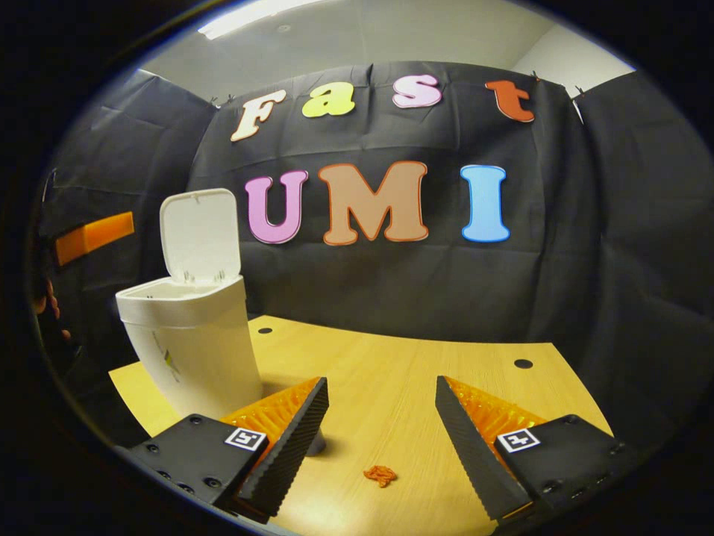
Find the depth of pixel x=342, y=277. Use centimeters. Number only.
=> 82.1
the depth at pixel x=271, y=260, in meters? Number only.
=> 0.889
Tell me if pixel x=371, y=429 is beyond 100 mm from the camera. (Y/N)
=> Y
